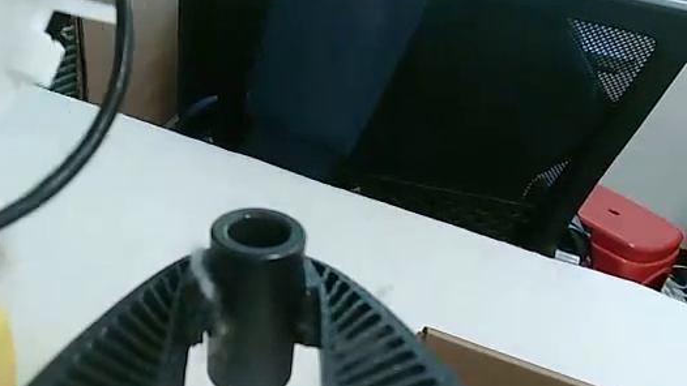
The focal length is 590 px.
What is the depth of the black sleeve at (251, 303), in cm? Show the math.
Actual size ≈ 2.1 cm
Opposite edges: (210, 311), (307, 293)
Size in pixels = √((307 - 210)² + (311 - 293)²) = 99 px
Depth = focal length · actual size / size in pixels = 590 · 2.1 / 99 = 12.5 cm
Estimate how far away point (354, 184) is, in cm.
77.7
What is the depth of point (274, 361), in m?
0.126
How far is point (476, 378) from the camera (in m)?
0.265
